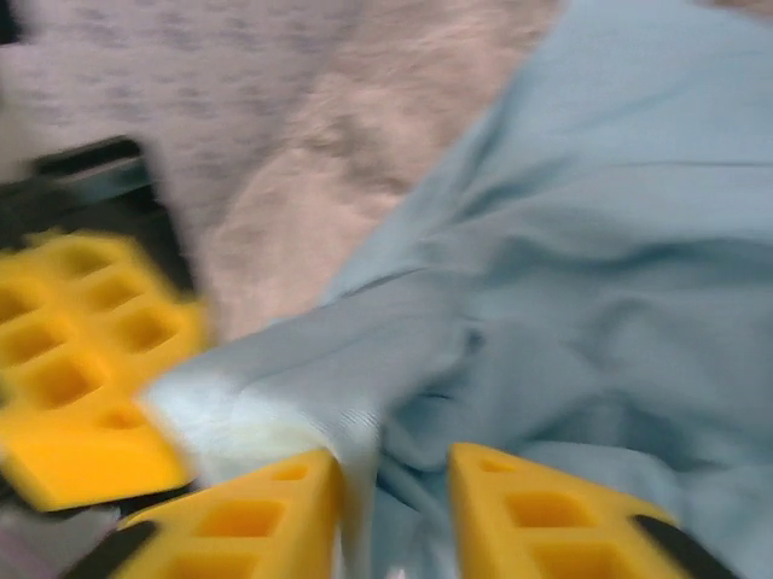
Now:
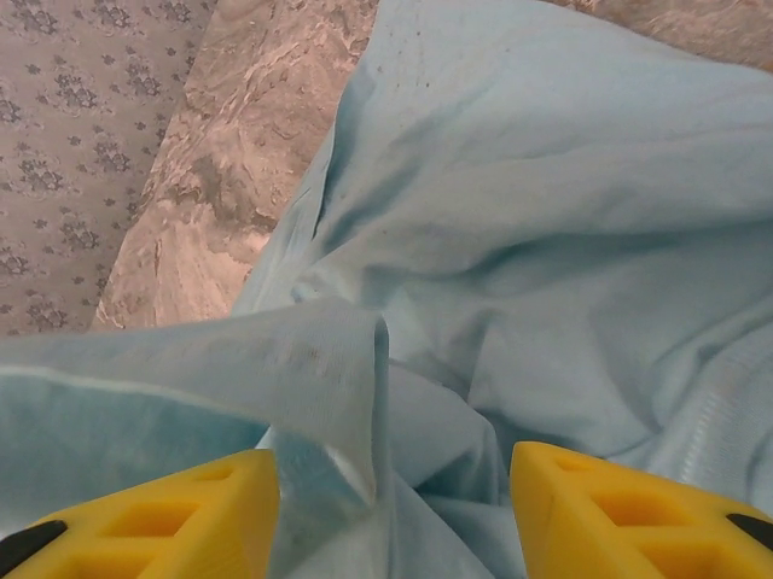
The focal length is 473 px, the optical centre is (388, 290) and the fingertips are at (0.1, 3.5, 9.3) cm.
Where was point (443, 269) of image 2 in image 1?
[590, 254]
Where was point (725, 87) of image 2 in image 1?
out of view
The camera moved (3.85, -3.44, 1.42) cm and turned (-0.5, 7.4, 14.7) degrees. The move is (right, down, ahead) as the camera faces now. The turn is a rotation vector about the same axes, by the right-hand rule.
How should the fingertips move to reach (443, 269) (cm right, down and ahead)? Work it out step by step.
Match in image 1: (590, 254)
Lens distortion: small
Without the rotation = (590, 254) rotated by (0.5, -7.4, -14.7) degrees = (507, 211)
Disparity in x = 507 - 443 = 64 px
Pixels from centre = 507 - 388 = 119 px
Depth = (focal length * move right - pixels from centre * move ahead) / disparity = (473 * 3.85 - 119 * 1.42) / 64 = (1821.05 - 168.98) / 64 = 1652.07 / 64 = 25.8 cm
Right of the camera = (x - centre x) * depth / focal length = (443 - 388) * 25.8 / 473 = 3.0 cm
Down from the camera = (y - centre y) * depth / focal length = (269 - 290) * 25.8 / 473 = -1.1 cm
Offset = (right, down, depth) - fingertips = (3.0, -1.1, 25.8) - (0.1, 3.5, 9.3) = (2.9, -4.6, 16.5) cm
Would the fingertips close on that exact spot? no
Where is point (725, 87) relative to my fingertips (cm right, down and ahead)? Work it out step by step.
Match in image 1: out of view, so can't triangulate
Estimated depth ~ 20.7 cm
Right of the camera ~ 14.9 cm
Down from the camera ~ -9.0 cm
Offset = (right, down, depth) - fingertips = (14.9, -9.0, 20.7) - (0.1, 3.5, 9.3) = (14.8, -12.5, 11.4) cm
Would the fingertips close on that exact spot? no
